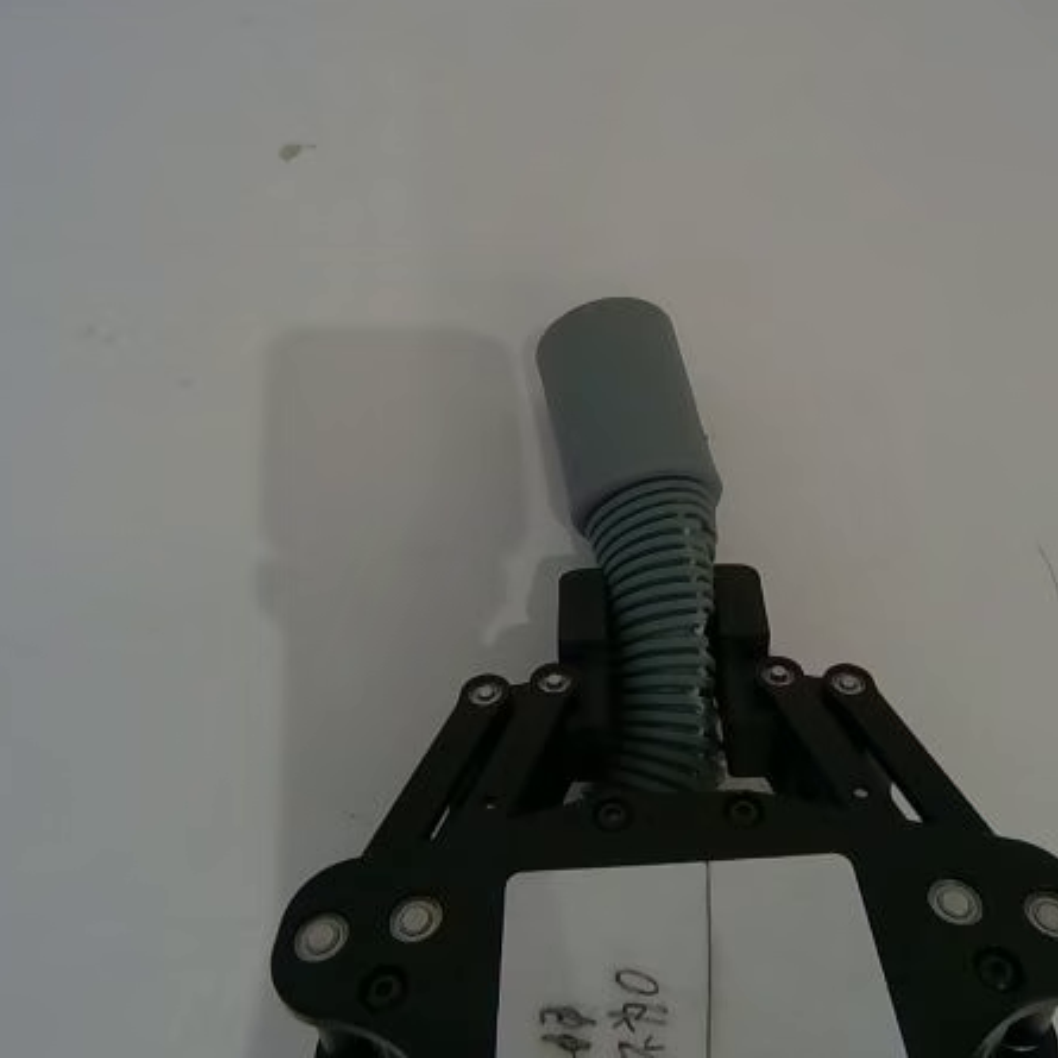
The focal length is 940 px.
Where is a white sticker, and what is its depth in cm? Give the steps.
Location: (681, 947)
Edges: (502, 956), (876, 956)
Size in the image = 876 - 502 = 374 px
Real size ≈ 3.9 cm
Depth = focal length * real size / size in the image = 940 * 3.9 / 374 = 9.8 cm
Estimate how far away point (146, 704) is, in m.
0.169
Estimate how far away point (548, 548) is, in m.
0.186
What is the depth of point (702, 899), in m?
0.103
